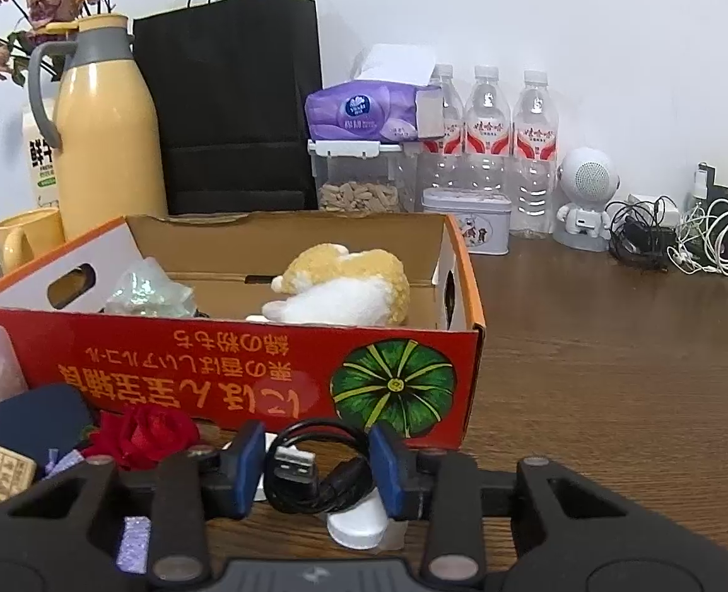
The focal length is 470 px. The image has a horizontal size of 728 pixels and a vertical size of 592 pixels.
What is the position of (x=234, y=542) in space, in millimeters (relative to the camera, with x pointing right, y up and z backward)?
(-54, -105, -176)

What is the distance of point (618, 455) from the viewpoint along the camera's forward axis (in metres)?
0.224

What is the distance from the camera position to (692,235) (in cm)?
53.7

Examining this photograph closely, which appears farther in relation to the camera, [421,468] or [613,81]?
[613,81]

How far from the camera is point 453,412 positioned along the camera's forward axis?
0.221 m

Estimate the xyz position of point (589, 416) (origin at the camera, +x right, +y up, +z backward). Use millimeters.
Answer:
(139, -71, -257)

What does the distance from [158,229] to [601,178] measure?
53.5 cm

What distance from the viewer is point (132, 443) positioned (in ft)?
0.601

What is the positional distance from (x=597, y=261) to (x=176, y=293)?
0.481m

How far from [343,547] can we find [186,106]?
0.573 metres

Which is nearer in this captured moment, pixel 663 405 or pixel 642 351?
pixel 663 405

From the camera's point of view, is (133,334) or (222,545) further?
(133,334)

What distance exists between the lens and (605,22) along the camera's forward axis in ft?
1.689

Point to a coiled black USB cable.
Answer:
[317, 473]

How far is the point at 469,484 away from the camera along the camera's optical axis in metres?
0.082

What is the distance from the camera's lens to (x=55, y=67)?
0.537m

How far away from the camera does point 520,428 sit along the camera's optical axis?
25.0cm

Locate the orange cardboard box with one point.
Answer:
[254, 369]

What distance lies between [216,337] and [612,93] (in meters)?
0.626
